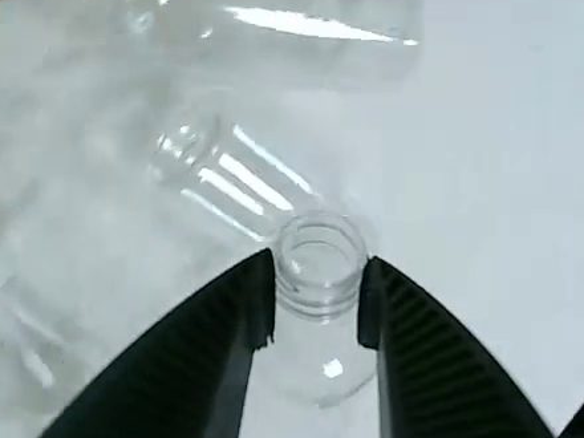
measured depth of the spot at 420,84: 0.252 m
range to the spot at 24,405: 0.212 m
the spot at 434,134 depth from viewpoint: 0.266 m
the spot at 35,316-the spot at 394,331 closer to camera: the spot at 394,331
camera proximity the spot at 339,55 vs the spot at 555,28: the spot at 339,55
